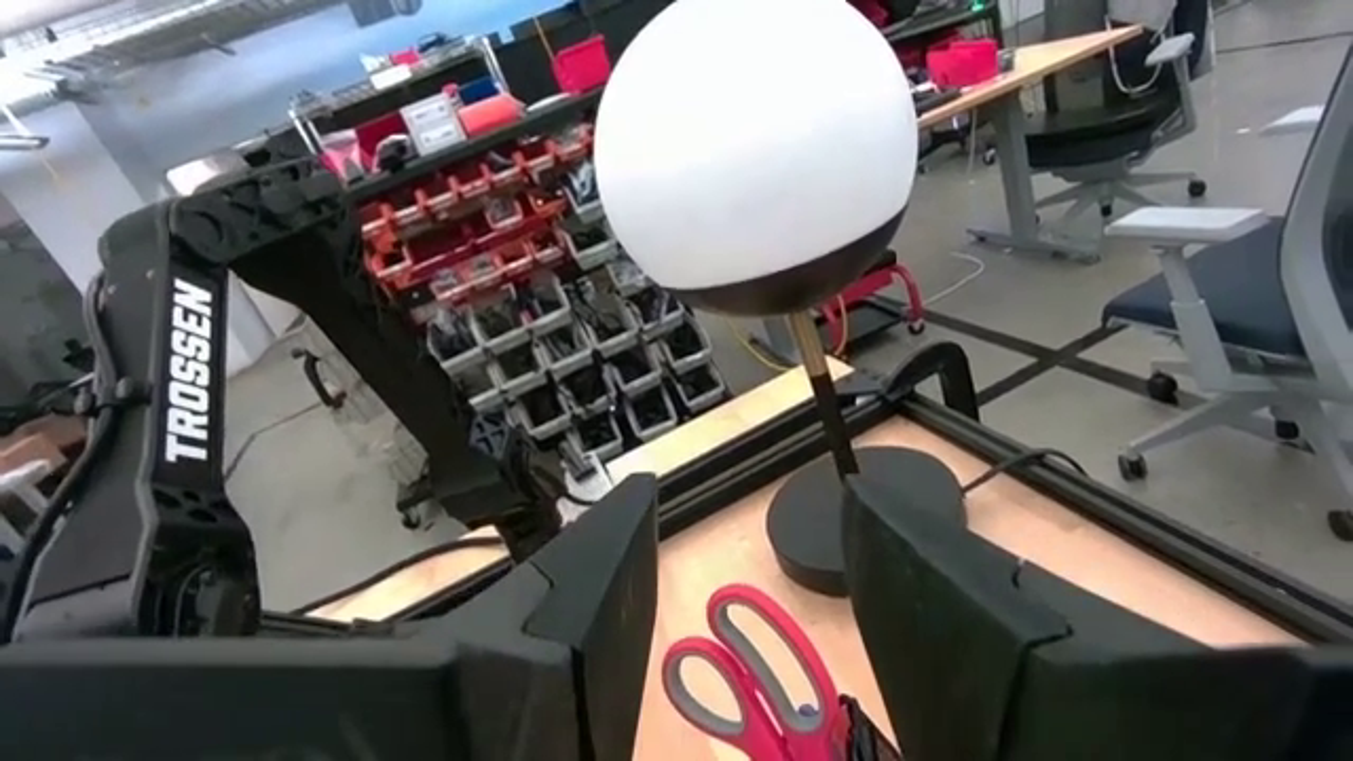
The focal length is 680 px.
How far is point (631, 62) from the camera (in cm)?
38.4
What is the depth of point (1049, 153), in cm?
281.6
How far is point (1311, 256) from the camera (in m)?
1.122
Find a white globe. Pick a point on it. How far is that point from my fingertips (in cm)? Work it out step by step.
Where the fingertips would meet: at (745, 499), depth ~ 10.9 cm
White globe: at (753, 155), depth ~ 35.9 cm
Forward = object depth - fingertip depth = 35.9 - 10.9 = 25.0 cm
Right of the fingertips ~ 2.9 cm
Down from the fingertips ~ -13.9 cm
Straight-line distance = sqrt(forward**2 + right**2 + down**2) = sqrt(25.0**2 + 2.9**2 + (-13.9)**2) = 28.8 cm
